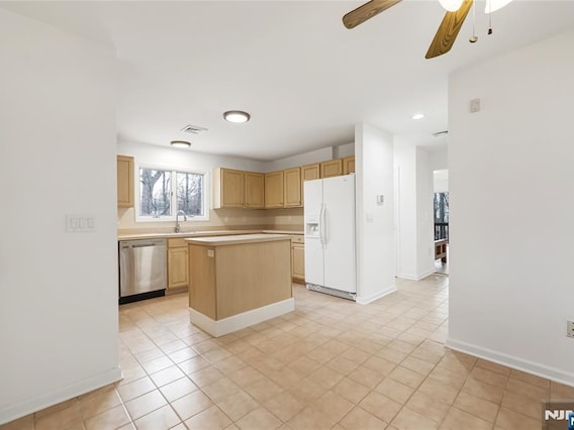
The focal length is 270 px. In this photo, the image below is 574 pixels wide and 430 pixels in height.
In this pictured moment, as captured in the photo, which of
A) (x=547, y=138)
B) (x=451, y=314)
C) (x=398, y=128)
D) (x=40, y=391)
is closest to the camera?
(x=40, y=391)

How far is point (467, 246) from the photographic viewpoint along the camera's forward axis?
2.47 m

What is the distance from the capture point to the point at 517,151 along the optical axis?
2.21m

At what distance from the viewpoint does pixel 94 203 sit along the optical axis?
1.98m

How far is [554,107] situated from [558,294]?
1387 millimetres

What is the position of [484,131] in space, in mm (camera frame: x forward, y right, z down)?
(2368, 1691, -715)

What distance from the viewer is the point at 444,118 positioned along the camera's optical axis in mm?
3744

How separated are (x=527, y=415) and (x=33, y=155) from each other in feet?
11.5

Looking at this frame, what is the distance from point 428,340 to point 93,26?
380cm

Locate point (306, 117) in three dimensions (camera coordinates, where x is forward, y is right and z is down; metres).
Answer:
(3.67, 0.26, -1.31)

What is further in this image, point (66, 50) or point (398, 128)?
point (398, 128)

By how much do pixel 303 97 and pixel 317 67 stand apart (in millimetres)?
628

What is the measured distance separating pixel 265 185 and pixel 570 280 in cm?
504

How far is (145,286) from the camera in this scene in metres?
4.12

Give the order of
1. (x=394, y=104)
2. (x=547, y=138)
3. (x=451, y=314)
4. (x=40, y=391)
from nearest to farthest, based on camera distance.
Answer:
(x=40, y=391) < (x=547, y=138) < (x=451, y=314) < (x=394, y=104)

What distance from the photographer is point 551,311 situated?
207cm

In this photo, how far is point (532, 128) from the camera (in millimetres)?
2148

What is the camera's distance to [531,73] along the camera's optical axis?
216 cm

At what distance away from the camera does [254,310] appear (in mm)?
3117

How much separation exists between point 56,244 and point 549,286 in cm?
356

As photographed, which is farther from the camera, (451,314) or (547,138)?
(451,314)

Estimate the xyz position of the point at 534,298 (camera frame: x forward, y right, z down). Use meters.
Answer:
(2.14, 1.91, 0.64)

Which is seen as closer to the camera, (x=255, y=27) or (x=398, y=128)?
(x=255, y=27)
